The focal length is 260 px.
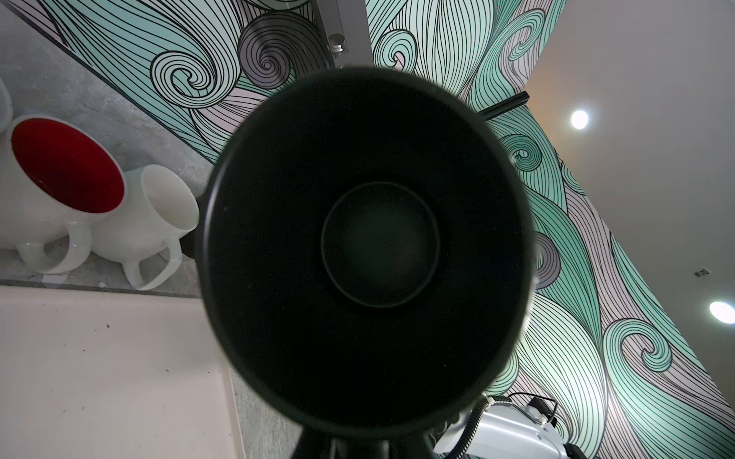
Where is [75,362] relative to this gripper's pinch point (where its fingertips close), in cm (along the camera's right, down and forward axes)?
(-26.0, 5.7, 14.0)

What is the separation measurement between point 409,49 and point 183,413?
73.3cm

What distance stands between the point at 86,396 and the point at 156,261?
170mm

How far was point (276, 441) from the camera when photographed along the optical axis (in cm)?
45.6

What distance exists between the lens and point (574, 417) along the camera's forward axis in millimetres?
662

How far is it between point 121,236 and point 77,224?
0.064 m

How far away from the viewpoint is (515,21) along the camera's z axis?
62.4cm

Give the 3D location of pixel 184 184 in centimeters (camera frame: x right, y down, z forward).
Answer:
(-23.5, -6.4, 34.1)

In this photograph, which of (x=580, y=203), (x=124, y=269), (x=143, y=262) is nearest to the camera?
(x=124, y=269)

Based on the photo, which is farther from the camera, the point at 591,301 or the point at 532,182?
the point at 532,182

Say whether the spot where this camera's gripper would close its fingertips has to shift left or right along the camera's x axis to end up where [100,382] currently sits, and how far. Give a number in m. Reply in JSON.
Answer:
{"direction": "left", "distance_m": 0.250}

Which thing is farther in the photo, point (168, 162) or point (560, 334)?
point (560, 334)

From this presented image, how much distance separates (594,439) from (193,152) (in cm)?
114.7

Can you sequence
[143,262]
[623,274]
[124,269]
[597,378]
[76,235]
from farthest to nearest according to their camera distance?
[623,274]
[597,378]
[143,262]
[124,269]
[76,235]

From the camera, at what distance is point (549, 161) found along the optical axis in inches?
32.84

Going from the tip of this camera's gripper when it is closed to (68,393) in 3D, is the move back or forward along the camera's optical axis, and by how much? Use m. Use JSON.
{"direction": "forward", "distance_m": 0.128}

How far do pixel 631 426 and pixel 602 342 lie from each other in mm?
185

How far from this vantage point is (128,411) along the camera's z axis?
258 millimetres

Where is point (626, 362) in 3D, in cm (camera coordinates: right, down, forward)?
(69.2, 30.8, 67.3)

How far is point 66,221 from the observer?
8.27 inches

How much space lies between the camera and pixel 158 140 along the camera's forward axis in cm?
46.0

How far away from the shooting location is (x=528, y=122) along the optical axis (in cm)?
87.8

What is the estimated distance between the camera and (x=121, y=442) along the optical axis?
24.3cm

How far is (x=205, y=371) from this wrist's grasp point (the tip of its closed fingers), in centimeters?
37.3

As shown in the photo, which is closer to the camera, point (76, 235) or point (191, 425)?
point (76, 235)

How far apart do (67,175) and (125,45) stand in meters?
0.278

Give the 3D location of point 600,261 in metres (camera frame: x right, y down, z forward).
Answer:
(0.686, 0.067, 0.739)
